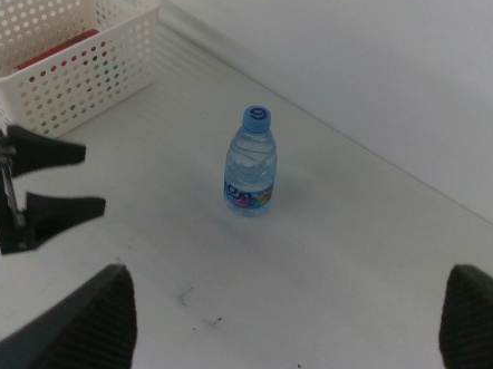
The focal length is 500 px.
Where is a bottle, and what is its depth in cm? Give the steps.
Pixel: (251, 163)
Edges: (226, 161), (276, 161)
Span in pixels = 276 - 226 = 50 px
True span ≈ 5.9 cm
Distance from the camera = focal length · true span / span in pixels = 500 · 5.9 / 50 = 59.0 cm
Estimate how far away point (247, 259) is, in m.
0.646
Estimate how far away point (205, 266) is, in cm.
63.0
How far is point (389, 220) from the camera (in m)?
0.714
